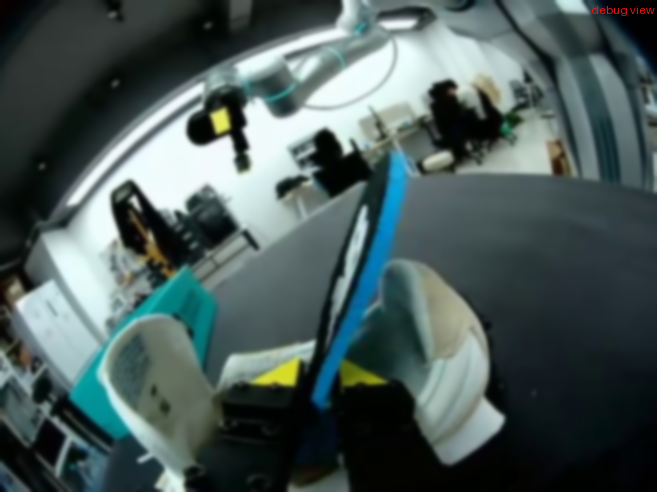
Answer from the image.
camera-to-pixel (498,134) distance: 9 feet
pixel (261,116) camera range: 9 feet
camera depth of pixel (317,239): 2 feet
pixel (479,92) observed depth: 8 feet
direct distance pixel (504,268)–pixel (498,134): 13 feet
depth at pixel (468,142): 10 feet
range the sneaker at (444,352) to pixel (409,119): 14 feet
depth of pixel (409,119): 11 feet
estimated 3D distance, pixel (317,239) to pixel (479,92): 12 feet
